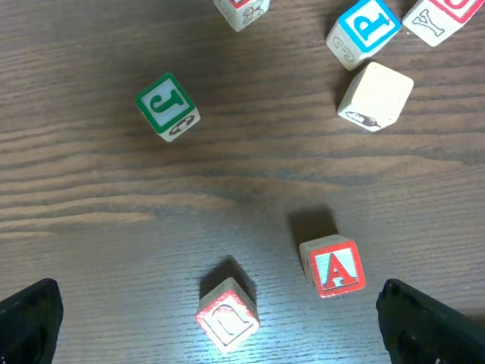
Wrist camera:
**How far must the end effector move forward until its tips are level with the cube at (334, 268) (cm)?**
approx. 8.5 centimeters

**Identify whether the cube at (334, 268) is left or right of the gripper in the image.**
right

